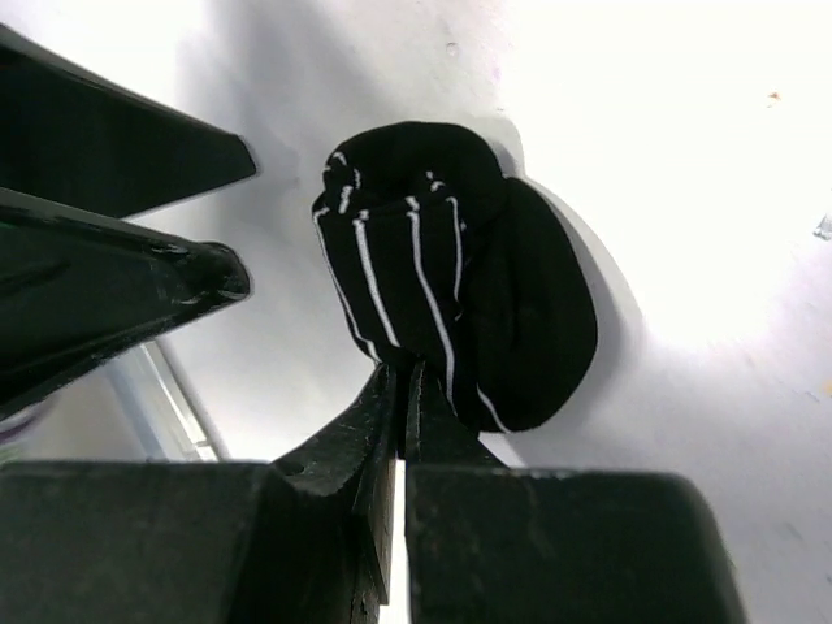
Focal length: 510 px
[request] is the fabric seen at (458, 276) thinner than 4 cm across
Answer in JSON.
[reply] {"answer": false}
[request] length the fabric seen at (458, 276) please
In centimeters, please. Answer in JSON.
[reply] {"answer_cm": 8.3}
